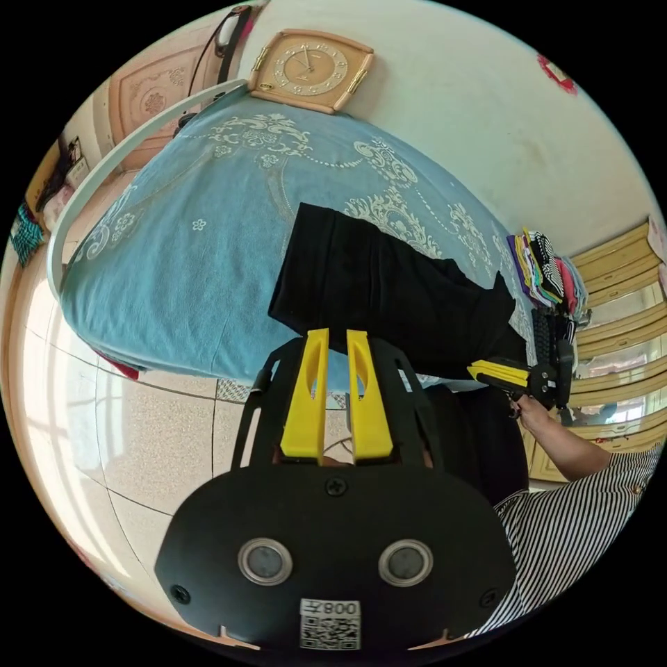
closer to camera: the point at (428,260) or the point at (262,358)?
the point at (262,358)
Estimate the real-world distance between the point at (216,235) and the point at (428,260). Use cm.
35.4cm
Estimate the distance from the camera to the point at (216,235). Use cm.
20.2cm
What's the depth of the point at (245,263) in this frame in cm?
21.1cm
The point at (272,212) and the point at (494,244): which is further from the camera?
the point at (494,244)
